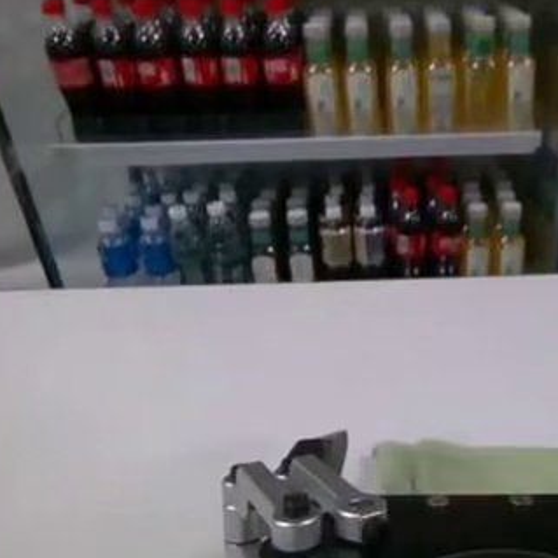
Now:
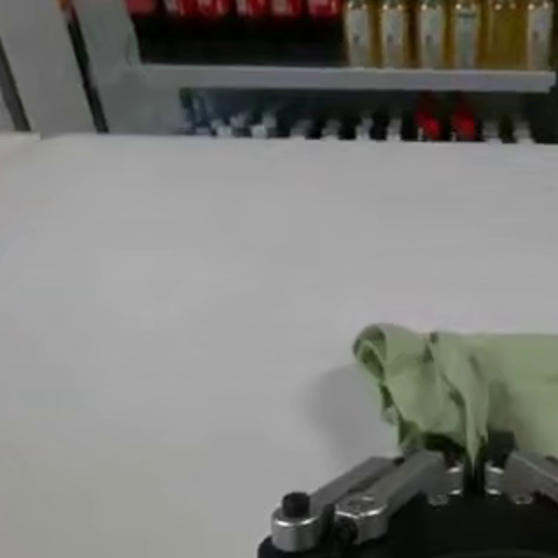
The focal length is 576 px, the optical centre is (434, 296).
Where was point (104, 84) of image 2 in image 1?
[31, 165]
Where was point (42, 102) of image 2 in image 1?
out of view
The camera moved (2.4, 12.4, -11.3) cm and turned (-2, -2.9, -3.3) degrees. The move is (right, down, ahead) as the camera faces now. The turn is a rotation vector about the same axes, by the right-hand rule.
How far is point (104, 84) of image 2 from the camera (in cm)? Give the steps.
In image 1: (31, 165)
Lens distortion: too large to triangulate
Depth ≈ 114.2 cm
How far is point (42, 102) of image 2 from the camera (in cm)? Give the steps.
In image 1: out of view, so can't triangulate
Depth ≈ 182.1 cm
